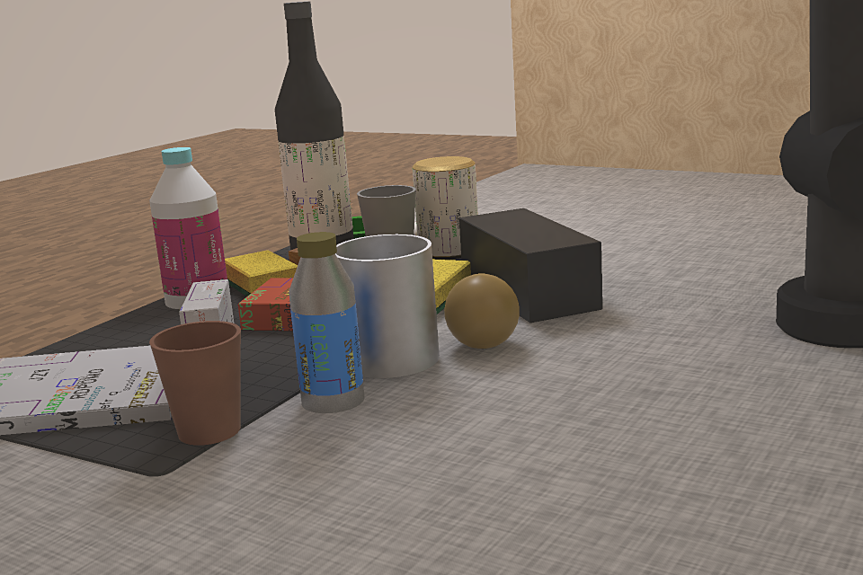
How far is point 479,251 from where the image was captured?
1046mm

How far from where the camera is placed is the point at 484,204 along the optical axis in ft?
4.81

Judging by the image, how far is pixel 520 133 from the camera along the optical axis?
1742 mm

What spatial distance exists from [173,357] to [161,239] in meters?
0.36

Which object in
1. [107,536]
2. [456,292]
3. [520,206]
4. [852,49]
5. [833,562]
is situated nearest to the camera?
[833,562]

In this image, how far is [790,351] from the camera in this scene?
2.778 feet

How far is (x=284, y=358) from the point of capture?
35.74 inches

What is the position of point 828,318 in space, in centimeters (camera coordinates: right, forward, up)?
(33.1, 84.1, -2.6)

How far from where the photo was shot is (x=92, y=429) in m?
0.79

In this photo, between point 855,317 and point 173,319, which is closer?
point 855,317

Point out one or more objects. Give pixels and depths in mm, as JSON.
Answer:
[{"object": "sponge", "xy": [257, 270], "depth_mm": 1089}]

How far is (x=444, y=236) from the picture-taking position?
117.4 centimetres

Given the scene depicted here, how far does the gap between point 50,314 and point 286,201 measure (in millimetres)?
2267

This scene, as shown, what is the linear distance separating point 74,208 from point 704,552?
4637mm

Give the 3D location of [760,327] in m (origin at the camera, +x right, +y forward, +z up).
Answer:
(0.295, 0.907, -0.036)

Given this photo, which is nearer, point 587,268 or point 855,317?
point 855,317

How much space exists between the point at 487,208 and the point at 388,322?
0.63 metres

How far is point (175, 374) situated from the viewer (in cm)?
72.2
